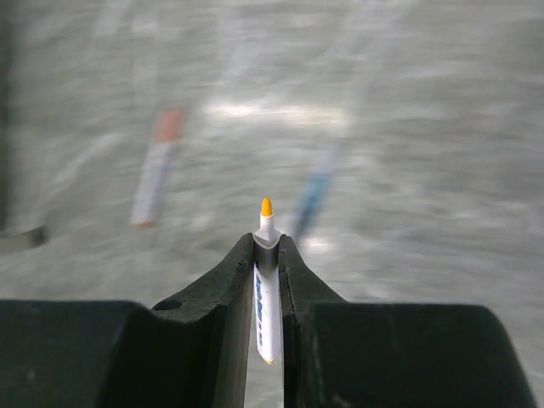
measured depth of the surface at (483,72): 22.3 cm
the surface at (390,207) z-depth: 25.7 cm
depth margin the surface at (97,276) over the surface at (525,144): 17.4 cm
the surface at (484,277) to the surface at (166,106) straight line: 30.8 cm
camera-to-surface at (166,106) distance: 32.3 cm
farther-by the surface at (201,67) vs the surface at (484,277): 6.4 cm
